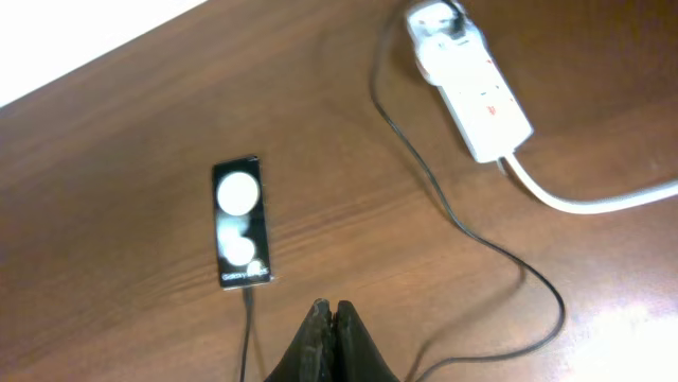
1. Quick one: depth of the point at (429, 35) (centimeters)? Roughly is fine. Answer in a sentence.
The range from the camera to the point at (429, 35) is 39 centimetres.
2. Quick one: depth of the point at (610, 239) (centimeters)? Roughly is fine. Answer in a sentence.
The range from the camera to the point at (610, 239) is 36 centimetres.
3. Quick one: depth of the point at (534, 57) (centimeters)? Roughly is fine. Answer in a sentence.
The range from the camera to the point at (534, 57) is 42 centimetres.
4. Quick one: depth of the point at (604, 327) (centimeters)? Roughly is fine. Answer in a sentence.
The range from the camera to the point at (604, 327) is 34 centimetres.
5. Quick one: depth of the point at (660, 66) (centimeters)? Roughly is fine. Answer in a sentence.
The range from the camera to the point at (660, 66) is 38 centimetres.
6. Quick one: depth of the point at (655, 324) (centimeters)? Roughly is fine. Answer in a sentence.
The range from the camera to the point at (655, 324) is 33 centimetres.
7. Guess how far the point at (310, 196) is from the lens. (Unit: centimeters) Roughly is fine. Answer in a sentence.
From where the picture was taken, the point at (310, 196) is about 43 centimetres away.
